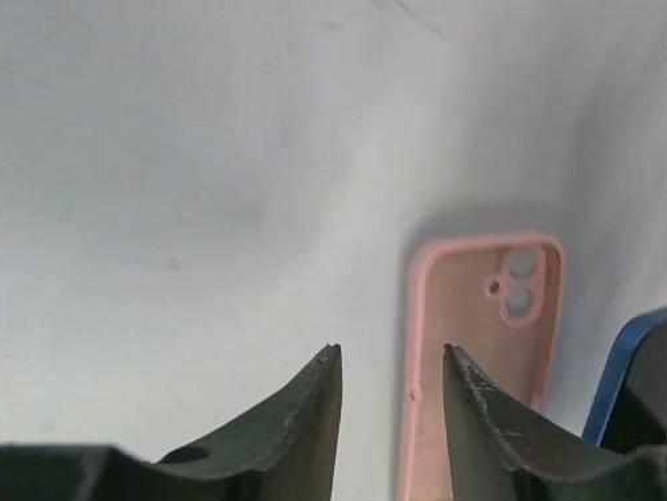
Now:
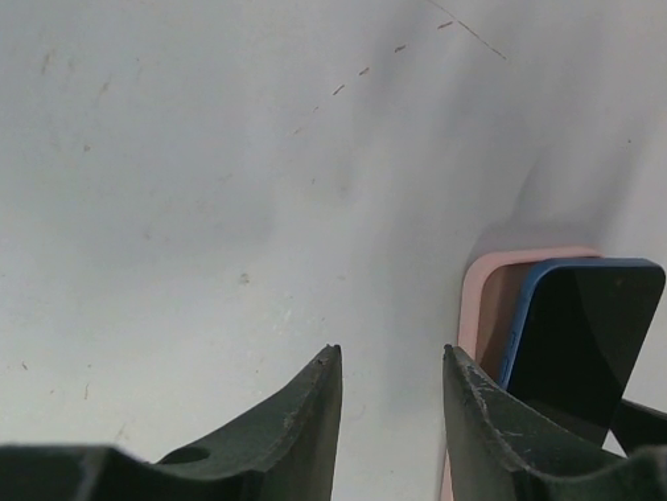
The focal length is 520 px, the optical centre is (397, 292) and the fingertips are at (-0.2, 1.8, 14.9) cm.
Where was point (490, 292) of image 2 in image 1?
[433, 281]
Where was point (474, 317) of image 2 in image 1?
[420, 307]
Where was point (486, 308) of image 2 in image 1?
[431, 297]
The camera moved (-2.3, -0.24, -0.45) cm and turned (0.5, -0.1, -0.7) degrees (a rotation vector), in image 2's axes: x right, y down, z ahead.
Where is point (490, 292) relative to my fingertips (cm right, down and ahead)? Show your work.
In image 1: (433, 281)
Lens distortion: small
With the camera's turn undone = (433, 281) rotated by (-0.5, 0.1, 0.7) degrees = (434, 286)
Parallax in x = 434 - 490 = -56 px
Pixels from centre = 434 - 397 = 37 px
Depth = (focal length · move right - pixels from centre · move ahead) / parallax = (520 · (-2.3) - 37 · (-0.45)) / (-56) = (-1196 - (-16.65)) / (-56) = -1179.35 / (-56) = 21.1 cm
Right of the camera = (x - centre x) · depth / focal length = (490 - 397) · 21.1 / 520 = 3.8 cm
Down from the camera = (y - centre y) · depth / focal length = (292 - 292) · 21.1 / 520 = 0.0 cm
Offset = (right, down, depth) - fingertips = (3.8, 0.0, 21.1) - (-0.2, 1.8, 14.9) = (4.0, -1.8, 6.2) cm
Between the fingers? no
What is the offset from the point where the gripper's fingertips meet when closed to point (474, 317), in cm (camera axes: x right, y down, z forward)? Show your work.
In image 1: (420, 307)
Lens distortion: small
With the camera's turn undone = (420, 307) rotated by (-0.5, 0.1, 0.7) degrees = (421, 312)
Parallax in x = 421 - 474 = -53 px
Pixels from centre = 421 - 397 = 24 px
Depth = (focal length · move right - pixels from centre · move ahead) / parallax = (520 · (-2.3) - 24 · (-0.45)) / (-53) = (-1196 - (-10.8)) / (-53) = -1185.2 / (-53) = 22.4 cm
Right of the camera = (x - centre x) · depth / focal length = (474 - 397) · 22.4 / 520 = 3.3 cm
Down from the camera = (y - centre y) · depth / focal length = (317 - 292) · 22.4 / 520 = 1.1 cm
Offset = (right, down, depth) - fingertips = (3.3, 1.1, 22.4) - (-0.2, 1.8, 14.9) = (3.5, -0.7, 7.5) cm
Between the fingers? no
